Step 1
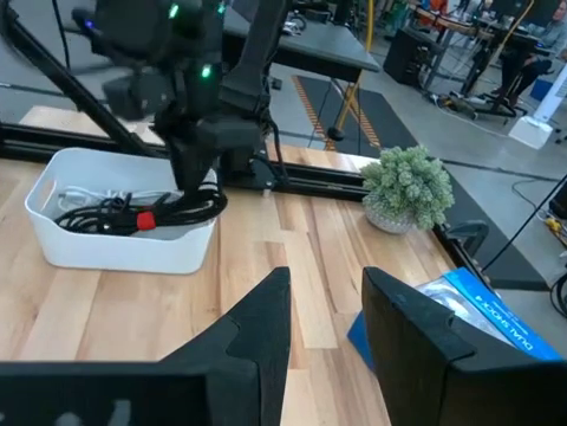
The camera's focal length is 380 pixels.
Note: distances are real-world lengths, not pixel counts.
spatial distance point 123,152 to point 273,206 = 24.7 centimeters
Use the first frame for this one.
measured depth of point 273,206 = 63.7 centimeters
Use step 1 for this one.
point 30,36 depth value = 48.7 centimeters
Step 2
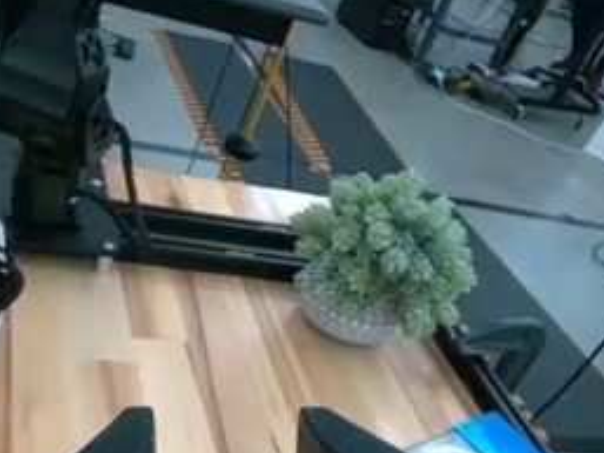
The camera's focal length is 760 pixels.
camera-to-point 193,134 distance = 303.7 centimeters
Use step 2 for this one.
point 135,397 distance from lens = 51.8 centimeters
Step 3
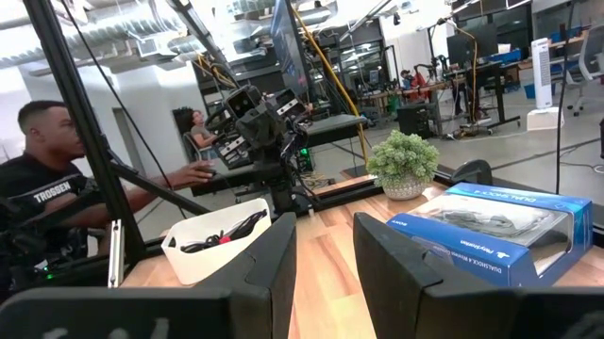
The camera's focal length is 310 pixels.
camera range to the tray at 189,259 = 51.4 centimeters
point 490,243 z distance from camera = 32.9 centimeters
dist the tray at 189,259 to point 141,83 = 515.1 centimeters
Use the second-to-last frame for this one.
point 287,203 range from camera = 86.7 centimeters
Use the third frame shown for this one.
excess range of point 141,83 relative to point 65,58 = 422.5 centimeters
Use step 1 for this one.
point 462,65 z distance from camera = 468.3 centimeters
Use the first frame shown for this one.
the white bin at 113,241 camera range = 43.0 centimeters
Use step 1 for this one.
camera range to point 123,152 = 58.8 centimeters
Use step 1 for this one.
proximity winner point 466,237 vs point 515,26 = point 466,237
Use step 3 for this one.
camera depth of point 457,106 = 475.5 centimeters
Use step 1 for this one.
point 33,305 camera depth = 39.8 centimeters
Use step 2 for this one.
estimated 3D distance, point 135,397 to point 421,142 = 356.1 centimeters
